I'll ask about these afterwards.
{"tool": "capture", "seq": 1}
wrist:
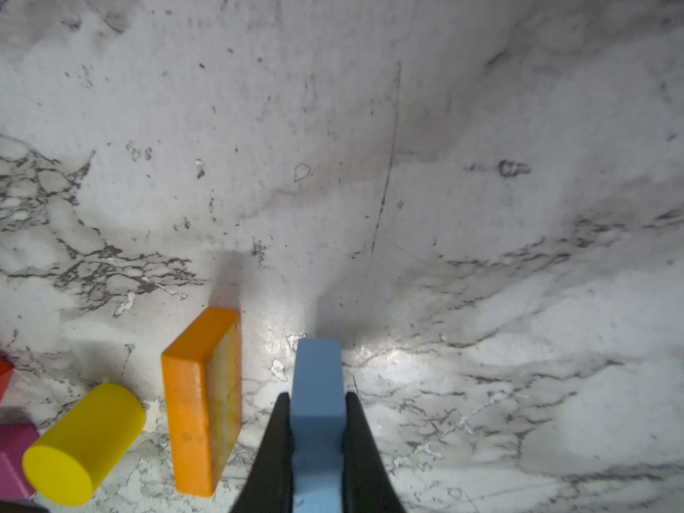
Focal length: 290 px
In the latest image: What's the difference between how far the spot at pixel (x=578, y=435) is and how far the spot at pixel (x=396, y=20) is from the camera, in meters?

0.038

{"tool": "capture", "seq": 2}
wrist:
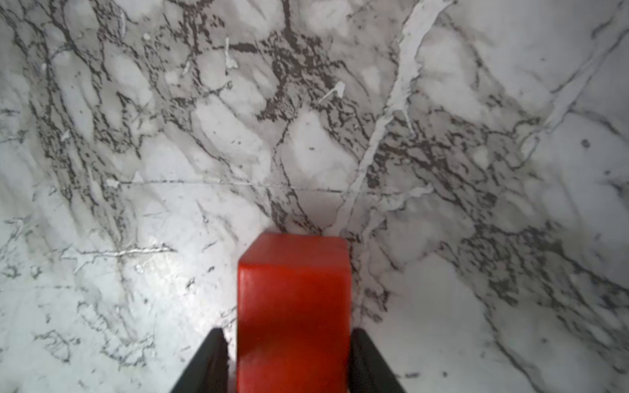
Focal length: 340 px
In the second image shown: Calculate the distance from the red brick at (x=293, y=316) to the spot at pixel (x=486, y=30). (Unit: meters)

0.097

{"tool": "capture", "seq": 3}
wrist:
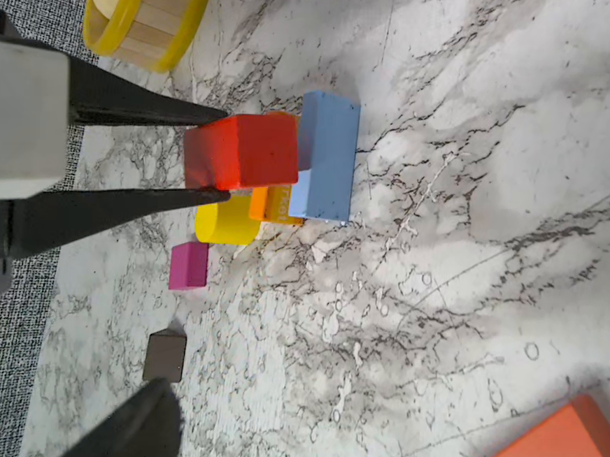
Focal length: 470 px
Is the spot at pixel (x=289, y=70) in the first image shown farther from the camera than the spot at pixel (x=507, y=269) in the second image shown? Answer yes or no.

no

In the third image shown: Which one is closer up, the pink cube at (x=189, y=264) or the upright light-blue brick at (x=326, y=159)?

upright light-blue brick

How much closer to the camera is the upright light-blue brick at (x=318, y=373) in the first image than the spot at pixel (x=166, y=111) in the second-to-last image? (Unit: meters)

0.026

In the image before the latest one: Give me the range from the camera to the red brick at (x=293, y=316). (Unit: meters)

0.087

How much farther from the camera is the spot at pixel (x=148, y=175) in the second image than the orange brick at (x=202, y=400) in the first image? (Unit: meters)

0.026

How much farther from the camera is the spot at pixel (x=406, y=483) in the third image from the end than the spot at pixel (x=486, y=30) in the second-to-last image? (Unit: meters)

0.030

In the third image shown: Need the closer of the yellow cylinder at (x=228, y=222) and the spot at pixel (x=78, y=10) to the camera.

yellow cylinder at (x=228, y=222)

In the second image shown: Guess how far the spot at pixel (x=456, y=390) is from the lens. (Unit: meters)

0.120

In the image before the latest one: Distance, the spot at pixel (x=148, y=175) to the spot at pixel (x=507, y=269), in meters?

0.123

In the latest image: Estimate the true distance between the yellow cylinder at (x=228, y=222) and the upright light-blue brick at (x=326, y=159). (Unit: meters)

0.095

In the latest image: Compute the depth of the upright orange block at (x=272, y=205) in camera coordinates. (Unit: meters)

0.269

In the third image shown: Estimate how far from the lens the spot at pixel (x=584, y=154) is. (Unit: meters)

0.147

